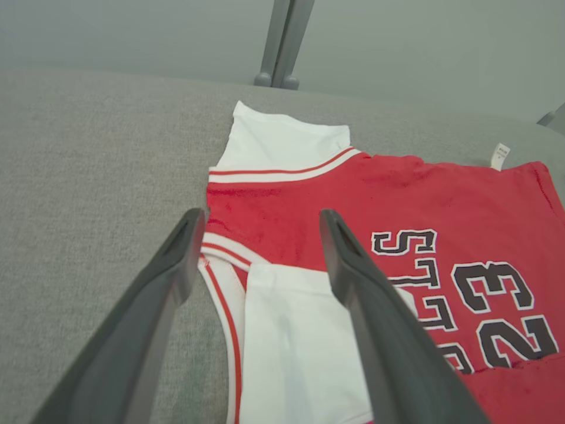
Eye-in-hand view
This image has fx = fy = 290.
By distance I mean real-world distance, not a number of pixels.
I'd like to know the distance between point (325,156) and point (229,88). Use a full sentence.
Taking depth into account, point (325,156) and point (229,88) are 0.164 m apart.
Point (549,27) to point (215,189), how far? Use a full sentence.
As the crow flies, point (549,27) to point (215,189) is 0.996 m.
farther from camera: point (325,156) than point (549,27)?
no
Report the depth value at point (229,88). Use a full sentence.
In this image, the depth of point (229,88) is roughly 0.359 m.
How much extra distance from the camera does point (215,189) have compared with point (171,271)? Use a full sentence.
Subtracting the depth of point (171,271) from that of point (215,189) gives 0.164 m.
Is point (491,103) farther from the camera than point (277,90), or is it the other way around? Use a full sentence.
Comparing point (277,90) and point (491,103), the more distant object is point (491,103).
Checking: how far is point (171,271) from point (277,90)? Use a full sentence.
Between point (171,271) and point (277,90), the distance is 0.366 m.
